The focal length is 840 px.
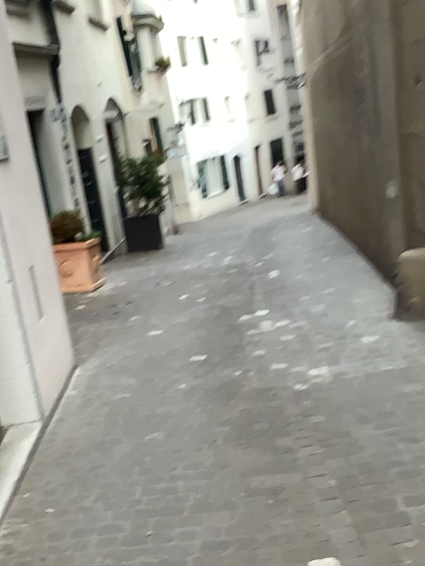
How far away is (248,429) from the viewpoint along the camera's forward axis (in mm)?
4046

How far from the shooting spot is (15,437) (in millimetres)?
4120

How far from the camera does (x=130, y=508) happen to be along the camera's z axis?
10.9 feet

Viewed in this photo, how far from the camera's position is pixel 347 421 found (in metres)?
3.99

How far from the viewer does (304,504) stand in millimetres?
3207
